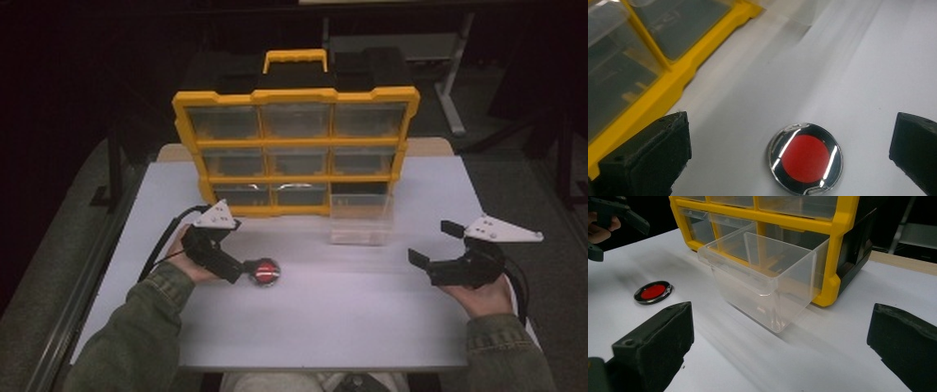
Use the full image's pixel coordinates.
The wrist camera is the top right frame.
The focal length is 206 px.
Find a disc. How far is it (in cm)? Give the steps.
Position in the image: (805, 159)
Edges: (769, 163), (842, 156)
Apparent span = √((842 − 769)² + (163 − 156)²) = 73 px
Physical span ≈ 6.3 cm
Distance = focal length × physical span / apparent span = 206 × 6.3 / 73 = 17.8 cm
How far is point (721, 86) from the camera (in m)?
0.22
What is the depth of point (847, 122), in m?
0.20
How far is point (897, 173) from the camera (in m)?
0.17
